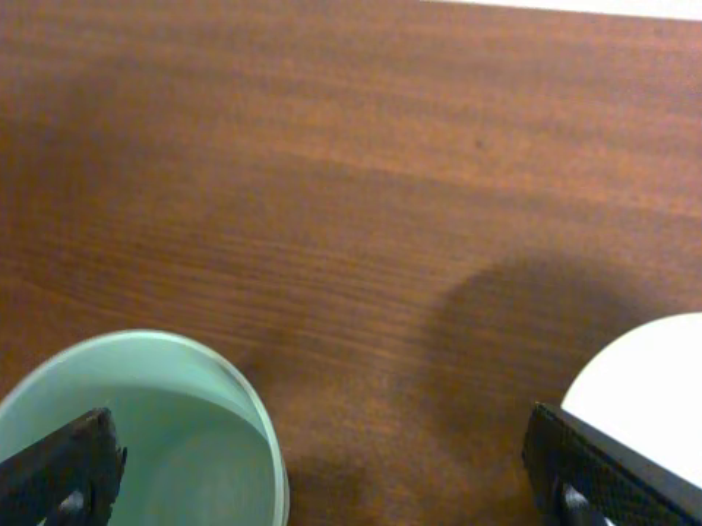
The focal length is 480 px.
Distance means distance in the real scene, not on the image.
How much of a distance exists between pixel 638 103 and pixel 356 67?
0.538 ft

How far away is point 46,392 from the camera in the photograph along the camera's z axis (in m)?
0.125

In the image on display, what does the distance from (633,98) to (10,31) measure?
427 mm

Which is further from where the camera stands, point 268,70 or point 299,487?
point 268,70

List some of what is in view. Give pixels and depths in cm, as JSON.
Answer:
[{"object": "mint bowl", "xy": [151, 437], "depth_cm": 18.0}, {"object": "white bowl", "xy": [699, 402], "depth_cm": 19.0}]

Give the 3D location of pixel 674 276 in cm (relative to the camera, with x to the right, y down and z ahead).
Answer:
(14.7, 0.6, 22.2)

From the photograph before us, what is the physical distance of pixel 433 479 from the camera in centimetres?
18.5

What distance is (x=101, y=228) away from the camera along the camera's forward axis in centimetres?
25.0

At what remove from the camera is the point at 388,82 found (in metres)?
0.291

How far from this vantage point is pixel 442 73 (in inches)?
11.50

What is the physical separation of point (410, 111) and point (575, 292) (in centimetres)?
13.6

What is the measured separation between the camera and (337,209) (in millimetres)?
248

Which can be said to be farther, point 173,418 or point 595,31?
point 595,31

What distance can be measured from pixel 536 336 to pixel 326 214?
0.116 meters

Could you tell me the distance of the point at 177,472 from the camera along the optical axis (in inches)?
7.37

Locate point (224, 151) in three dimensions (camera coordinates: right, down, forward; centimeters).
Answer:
(-7.3, -6.5, 27.1)

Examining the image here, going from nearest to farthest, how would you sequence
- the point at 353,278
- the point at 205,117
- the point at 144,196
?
1. the point at 353,278
2. the point at 144,196
3. the point at 205,117

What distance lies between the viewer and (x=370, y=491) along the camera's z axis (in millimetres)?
184
